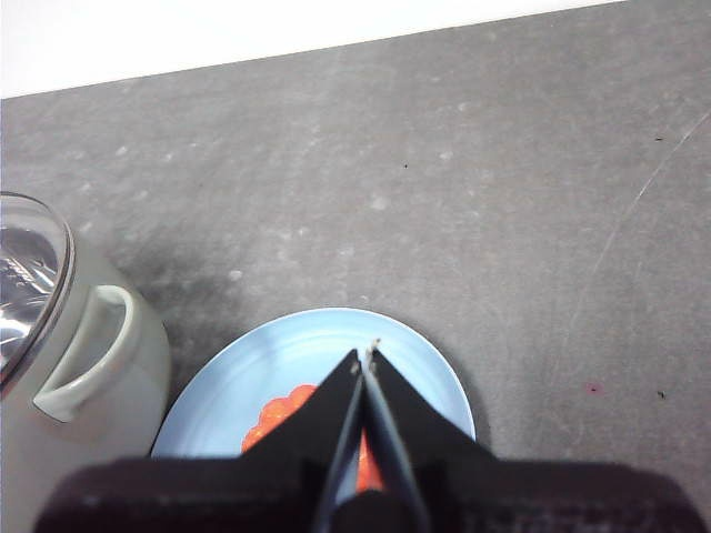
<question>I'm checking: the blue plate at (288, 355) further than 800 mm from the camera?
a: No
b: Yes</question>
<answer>a</answer>
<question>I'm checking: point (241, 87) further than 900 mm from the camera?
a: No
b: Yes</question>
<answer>a</answer>
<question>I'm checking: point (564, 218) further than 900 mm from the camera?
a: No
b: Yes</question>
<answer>a</answer>
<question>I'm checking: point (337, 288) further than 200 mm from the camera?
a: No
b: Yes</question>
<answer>b</answer>
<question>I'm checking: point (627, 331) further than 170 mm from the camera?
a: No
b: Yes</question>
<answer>b</answer>
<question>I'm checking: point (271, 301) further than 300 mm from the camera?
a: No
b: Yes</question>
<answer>b</answer>
